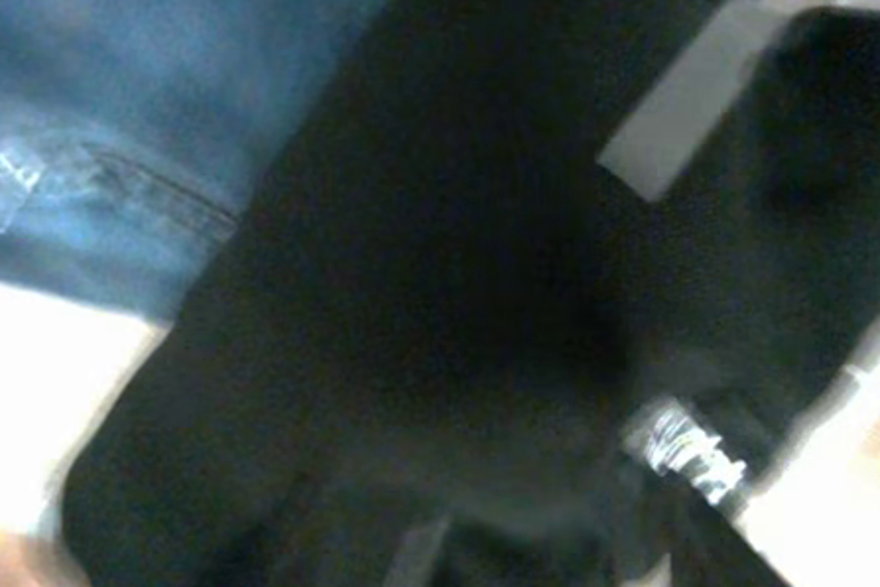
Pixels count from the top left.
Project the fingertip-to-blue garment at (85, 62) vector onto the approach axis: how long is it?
10.9 cm
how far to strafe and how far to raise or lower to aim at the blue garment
left by 10.4 cm, then up by 5.2 cm
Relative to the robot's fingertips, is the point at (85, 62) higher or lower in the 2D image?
higher
